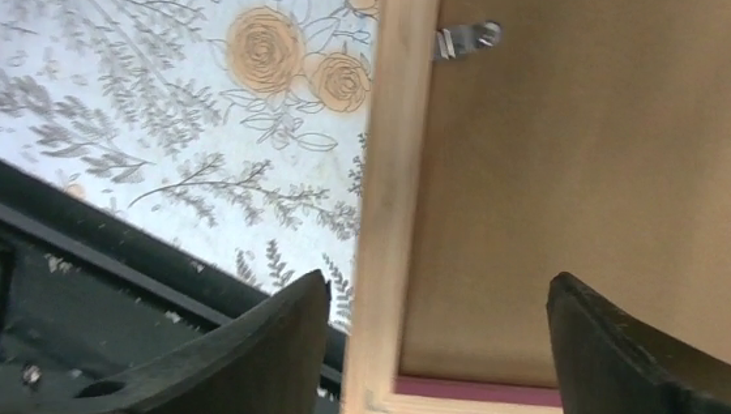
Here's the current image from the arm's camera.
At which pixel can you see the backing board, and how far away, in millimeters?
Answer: x=715, y=132, 204 millimetres
